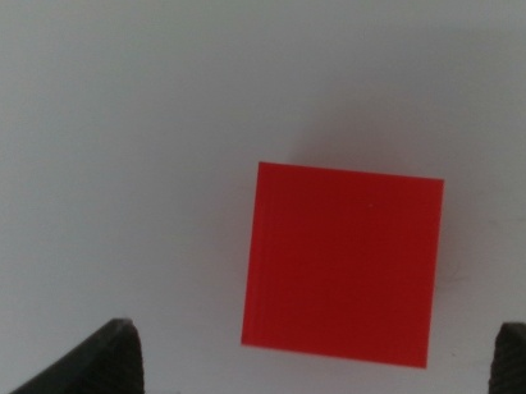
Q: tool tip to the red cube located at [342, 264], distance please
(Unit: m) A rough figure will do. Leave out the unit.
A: 0.04
